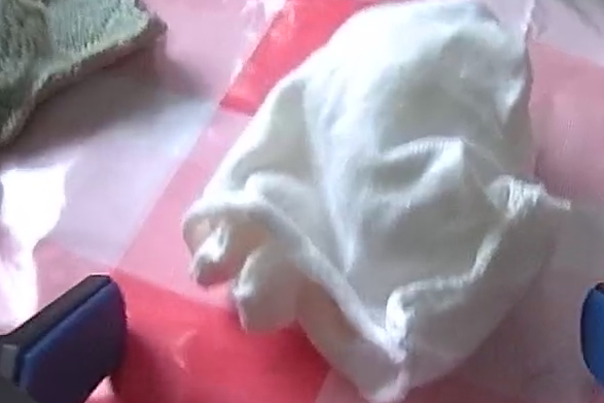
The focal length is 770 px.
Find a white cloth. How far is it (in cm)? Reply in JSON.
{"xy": [387, 159], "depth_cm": 13.9}
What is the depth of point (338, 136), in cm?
14.3
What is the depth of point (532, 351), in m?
0.154
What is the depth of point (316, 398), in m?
0.144
